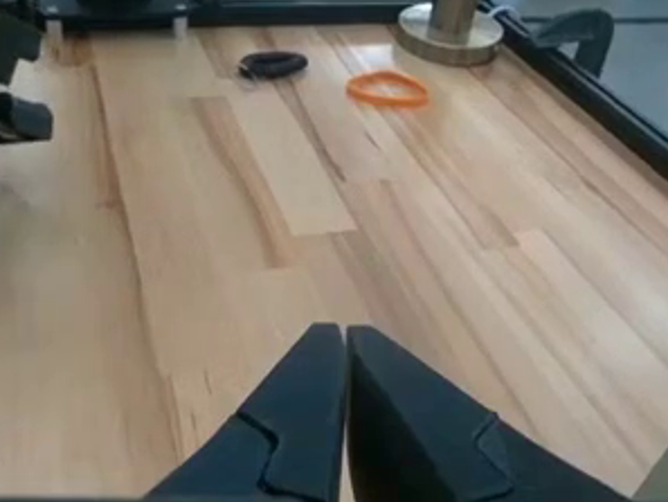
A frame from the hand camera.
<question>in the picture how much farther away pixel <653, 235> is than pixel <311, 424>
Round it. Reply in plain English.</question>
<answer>Around 42 centimetres deeper.</answer>
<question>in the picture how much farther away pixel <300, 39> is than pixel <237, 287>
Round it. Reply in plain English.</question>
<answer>Around 27 centimetres deeper.</answer>
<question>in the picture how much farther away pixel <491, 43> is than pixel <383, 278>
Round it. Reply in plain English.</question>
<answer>Around 25 centimetres deeper.</answer>
